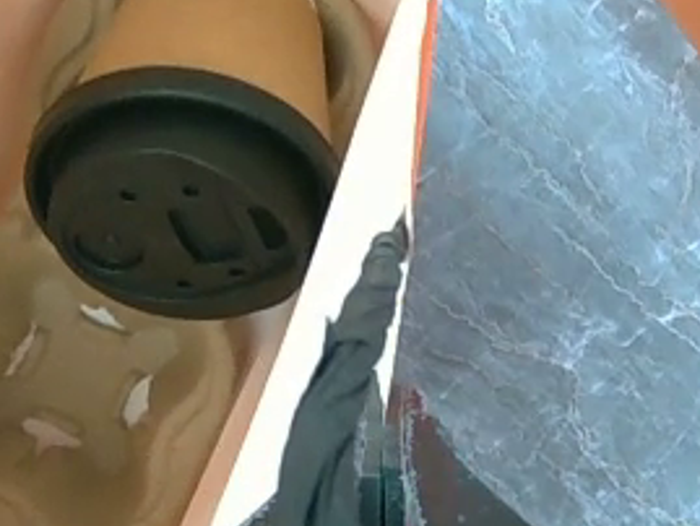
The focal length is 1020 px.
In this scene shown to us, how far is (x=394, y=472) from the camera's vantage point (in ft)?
0.349

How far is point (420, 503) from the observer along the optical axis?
9.8 centimetres

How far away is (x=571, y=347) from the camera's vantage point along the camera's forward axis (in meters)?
0.403

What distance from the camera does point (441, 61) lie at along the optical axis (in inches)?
16.29

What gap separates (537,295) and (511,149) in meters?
0.060

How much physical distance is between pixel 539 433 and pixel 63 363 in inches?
7.22

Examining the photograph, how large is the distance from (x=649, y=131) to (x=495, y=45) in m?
0.073

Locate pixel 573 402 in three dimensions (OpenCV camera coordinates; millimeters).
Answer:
(89, 55, 400)

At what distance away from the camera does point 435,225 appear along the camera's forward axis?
40.7 centimetres

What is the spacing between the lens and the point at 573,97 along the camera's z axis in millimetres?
416

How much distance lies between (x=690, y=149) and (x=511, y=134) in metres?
0.076

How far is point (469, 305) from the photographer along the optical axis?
1.322 ft

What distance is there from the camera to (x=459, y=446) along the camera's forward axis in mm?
396

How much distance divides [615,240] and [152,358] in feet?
0.637

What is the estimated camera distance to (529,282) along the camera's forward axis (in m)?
0.405

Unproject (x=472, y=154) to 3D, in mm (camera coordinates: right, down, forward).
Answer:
(50, -44, 411)

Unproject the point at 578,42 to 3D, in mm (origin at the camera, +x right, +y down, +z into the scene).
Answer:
(96, -92, 420)
